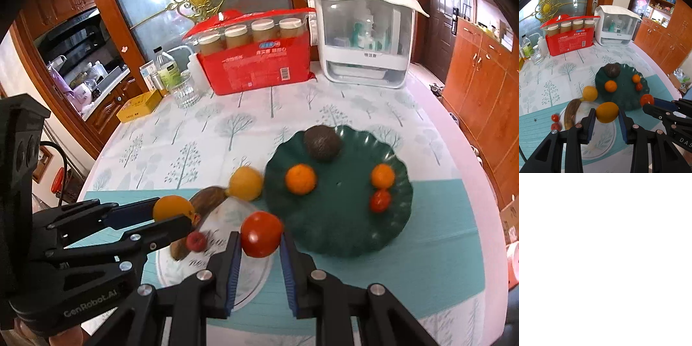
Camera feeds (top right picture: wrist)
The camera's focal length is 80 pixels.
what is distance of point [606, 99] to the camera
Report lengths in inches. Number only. 10.9
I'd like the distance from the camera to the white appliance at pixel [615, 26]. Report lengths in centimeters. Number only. 42.6
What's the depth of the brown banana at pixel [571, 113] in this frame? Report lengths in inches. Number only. 8.8
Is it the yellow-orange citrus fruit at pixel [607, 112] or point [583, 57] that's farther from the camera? point [583, 57]
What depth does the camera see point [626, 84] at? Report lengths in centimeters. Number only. 35.1
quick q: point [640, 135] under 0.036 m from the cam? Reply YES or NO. NO.
